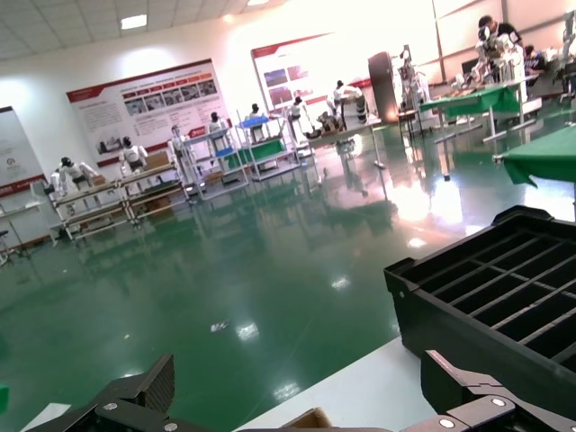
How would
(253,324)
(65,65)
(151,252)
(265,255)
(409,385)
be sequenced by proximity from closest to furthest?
(409,385) → (253,324) → (265,255) → (151,252) → (65,65)

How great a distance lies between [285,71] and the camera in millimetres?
7532

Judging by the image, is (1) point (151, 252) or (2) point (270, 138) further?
(2) point (270, 138)

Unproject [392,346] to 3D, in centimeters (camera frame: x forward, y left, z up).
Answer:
(66.0, -20.1, -24.9)

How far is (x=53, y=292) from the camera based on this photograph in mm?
4004

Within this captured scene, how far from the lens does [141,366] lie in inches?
88.81

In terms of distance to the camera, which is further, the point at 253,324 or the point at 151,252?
the point at 151,252

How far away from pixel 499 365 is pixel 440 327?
97 mm

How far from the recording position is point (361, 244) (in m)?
3.094

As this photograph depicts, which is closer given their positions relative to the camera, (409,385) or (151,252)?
(409,385)

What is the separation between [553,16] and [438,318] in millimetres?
7492

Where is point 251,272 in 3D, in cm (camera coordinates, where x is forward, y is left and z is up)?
(315.4, 30.3, -51.7)

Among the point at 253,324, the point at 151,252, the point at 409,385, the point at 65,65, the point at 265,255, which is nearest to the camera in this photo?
the point at 409,385

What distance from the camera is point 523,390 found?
39.6 centimetres

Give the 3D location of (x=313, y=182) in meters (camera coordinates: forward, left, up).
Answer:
(5.666, -0.449, 0.512)

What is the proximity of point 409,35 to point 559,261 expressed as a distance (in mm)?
8504

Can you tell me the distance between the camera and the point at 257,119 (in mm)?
6771

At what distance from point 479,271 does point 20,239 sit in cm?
783.6

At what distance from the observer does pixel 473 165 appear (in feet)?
13.996

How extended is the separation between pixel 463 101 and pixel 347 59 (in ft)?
10.398

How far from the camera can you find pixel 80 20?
18.727 feet

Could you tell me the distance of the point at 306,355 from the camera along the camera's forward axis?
194.8 centimetres

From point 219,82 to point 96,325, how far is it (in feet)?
18.656
